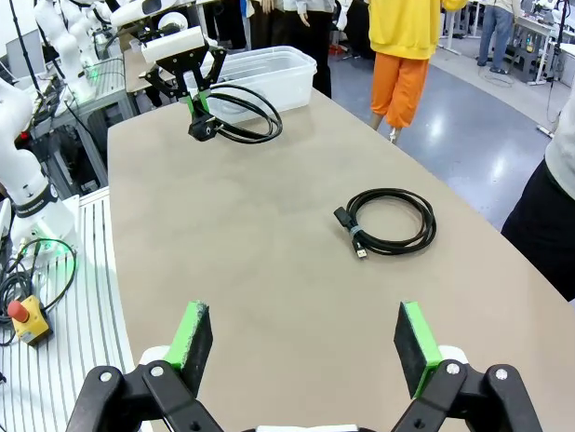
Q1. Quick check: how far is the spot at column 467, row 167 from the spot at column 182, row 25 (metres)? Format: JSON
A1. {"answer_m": 2.20}

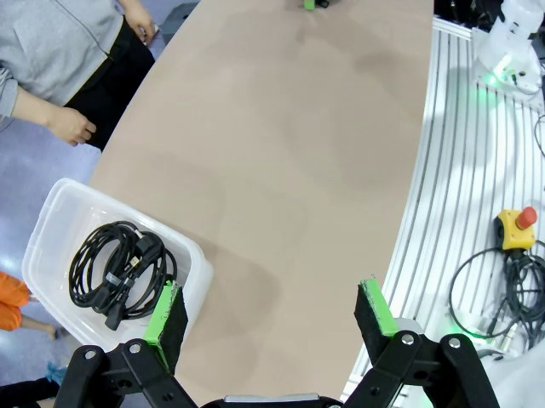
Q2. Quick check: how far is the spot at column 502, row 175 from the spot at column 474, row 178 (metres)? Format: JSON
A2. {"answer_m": 0.09}

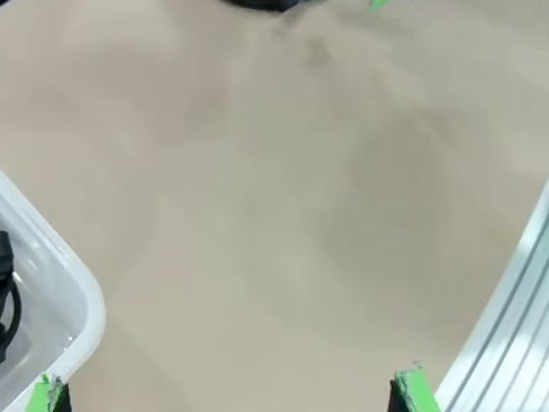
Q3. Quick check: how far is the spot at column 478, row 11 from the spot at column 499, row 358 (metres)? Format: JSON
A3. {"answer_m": 0.48}

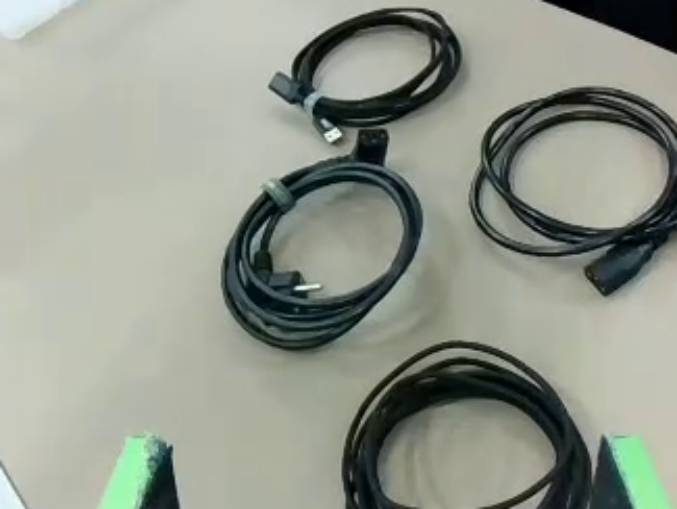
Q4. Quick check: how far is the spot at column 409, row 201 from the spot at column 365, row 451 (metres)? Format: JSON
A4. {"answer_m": 0.17}

